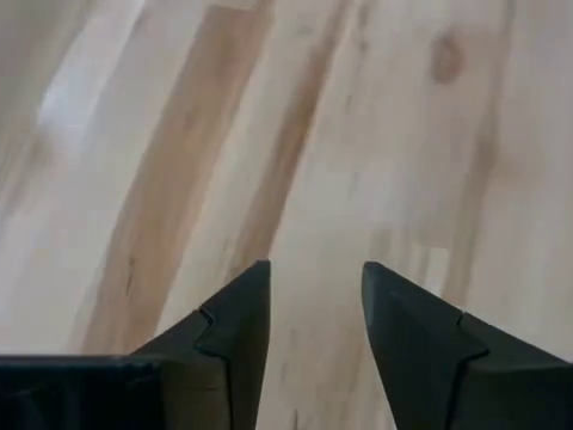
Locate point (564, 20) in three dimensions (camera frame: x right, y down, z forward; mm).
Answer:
(160, -112, 225)

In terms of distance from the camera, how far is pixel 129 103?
23.4 centimetres

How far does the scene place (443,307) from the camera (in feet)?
0.254

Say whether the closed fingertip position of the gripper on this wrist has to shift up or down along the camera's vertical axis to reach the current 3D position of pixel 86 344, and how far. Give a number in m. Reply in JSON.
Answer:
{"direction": "down", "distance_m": 0.047}

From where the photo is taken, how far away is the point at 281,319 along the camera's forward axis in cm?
19.2

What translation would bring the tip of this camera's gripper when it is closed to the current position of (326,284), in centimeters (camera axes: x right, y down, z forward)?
(1.2, 1.5, 8.6)

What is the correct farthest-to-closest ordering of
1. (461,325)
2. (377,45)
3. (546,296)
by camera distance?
(377,45)
(546,296)
(461,325)

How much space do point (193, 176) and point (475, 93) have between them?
16.4 centimetres

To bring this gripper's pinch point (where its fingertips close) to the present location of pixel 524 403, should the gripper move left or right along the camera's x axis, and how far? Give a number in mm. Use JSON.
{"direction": "right", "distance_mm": 19}

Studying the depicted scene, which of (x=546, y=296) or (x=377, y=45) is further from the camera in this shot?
(x=377, y=45)

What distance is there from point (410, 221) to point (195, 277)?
4.54 inches

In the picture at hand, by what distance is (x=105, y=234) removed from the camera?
21.2 cm

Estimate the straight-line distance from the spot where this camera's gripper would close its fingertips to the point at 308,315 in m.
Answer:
0.088

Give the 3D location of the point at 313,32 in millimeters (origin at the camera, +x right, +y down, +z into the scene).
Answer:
(16, -111, 236)

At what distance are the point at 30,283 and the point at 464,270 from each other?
229mm

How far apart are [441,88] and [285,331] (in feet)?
0.519

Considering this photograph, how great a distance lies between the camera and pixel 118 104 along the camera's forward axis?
0.234 metres

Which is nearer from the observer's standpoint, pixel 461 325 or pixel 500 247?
pixel 461 325

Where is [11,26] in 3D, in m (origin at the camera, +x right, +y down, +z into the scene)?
(-0.187, -0.128, 0.257)

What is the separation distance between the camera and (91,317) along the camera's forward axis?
0.657ft

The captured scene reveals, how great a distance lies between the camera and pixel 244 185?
8.39 inches

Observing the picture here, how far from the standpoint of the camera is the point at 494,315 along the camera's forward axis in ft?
0.605

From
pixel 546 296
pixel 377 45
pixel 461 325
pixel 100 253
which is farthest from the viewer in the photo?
pixel 377 45

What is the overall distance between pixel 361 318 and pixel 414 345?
12.1cm

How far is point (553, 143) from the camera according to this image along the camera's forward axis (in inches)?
8.08

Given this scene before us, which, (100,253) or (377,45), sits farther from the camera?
(377,45)

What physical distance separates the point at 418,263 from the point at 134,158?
0.167 m
